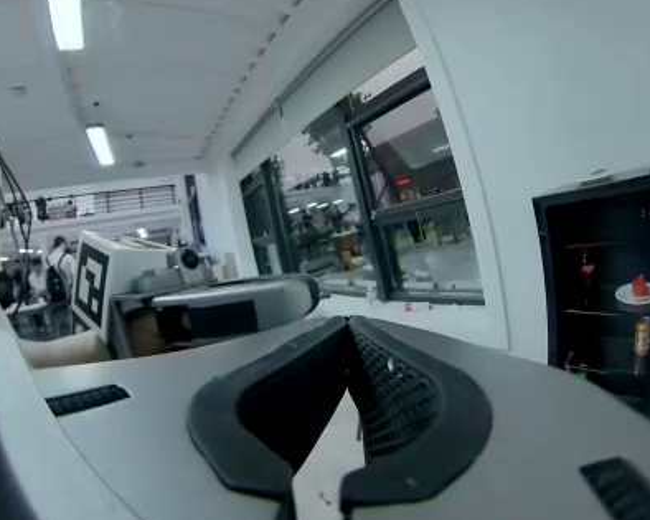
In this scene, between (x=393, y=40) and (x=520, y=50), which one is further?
(x=393, y=40)

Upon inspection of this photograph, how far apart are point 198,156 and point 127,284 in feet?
15.228

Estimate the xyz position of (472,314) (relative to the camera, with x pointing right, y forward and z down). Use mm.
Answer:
(856, 1360, 354)

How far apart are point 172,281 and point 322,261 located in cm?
254.1

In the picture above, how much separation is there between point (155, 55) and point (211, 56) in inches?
20.44

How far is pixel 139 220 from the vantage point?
4.129 m

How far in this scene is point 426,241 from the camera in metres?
1.673

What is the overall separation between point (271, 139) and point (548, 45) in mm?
2694

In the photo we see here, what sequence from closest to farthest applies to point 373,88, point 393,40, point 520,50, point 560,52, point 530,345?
point 560,52 → point 520,50 → point 530,345 → point 393,40 → point 373,88

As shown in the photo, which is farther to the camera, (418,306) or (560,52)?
(418,306)

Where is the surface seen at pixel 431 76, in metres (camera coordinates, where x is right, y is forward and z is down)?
(0.522, 0.942, -0.884)

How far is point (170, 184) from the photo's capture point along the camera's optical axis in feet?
14.153

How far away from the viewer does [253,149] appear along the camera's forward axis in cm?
306.1

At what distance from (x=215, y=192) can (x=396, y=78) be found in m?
3.637

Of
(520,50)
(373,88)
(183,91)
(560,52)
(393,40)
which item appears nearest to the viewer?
(560,52)

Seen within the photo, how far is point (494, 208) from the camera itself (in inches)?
37.93

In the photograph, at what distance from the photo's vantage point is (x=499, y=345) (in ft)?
3.624

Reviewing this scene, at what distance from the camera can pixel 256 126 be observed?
2.842m

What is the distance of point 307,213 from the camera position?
2.627m

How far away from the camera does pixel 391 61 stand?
126.5 centimetres

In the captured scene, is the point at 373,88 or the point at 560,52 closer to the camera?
the point at 560,52

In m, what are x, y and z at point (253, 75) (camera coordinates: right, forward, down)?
(-0.818, 2.150, -1.909)

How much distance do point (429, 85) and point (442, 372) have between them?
1.686 meters
